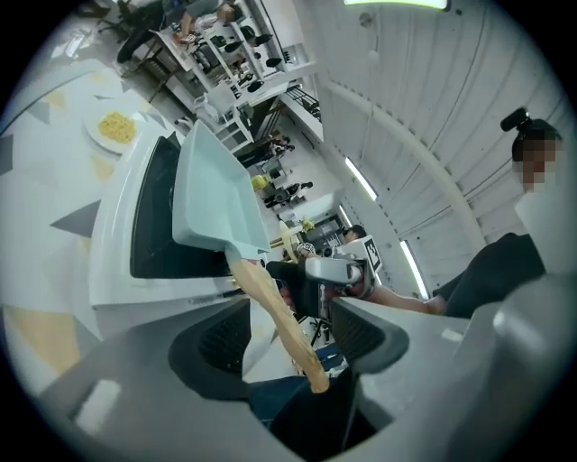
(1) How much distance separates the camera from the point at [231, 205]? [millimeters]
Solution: 240 mm
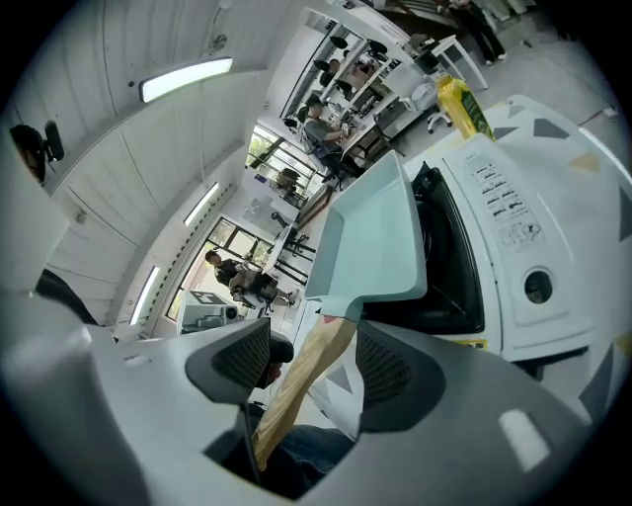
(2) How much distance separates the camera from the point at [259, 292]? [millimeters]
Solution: 2270 mm
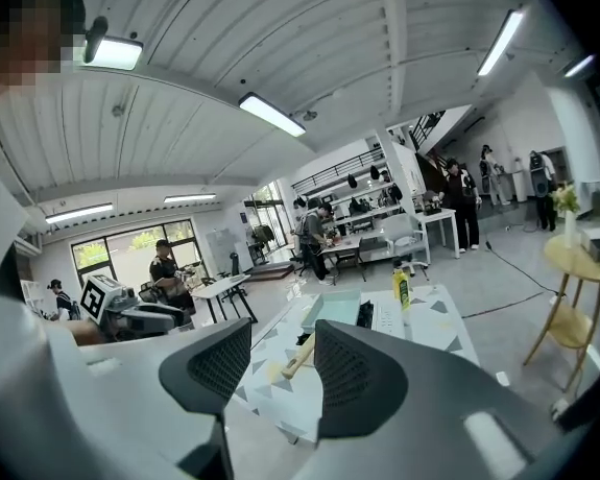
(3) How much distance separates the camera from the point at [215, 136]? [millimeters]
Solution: 1975 mm
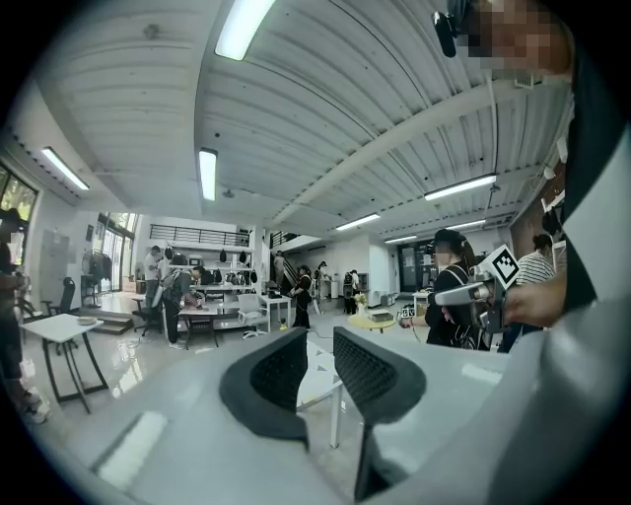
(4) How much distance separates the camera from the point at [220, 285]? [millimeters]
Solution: 2960 mm
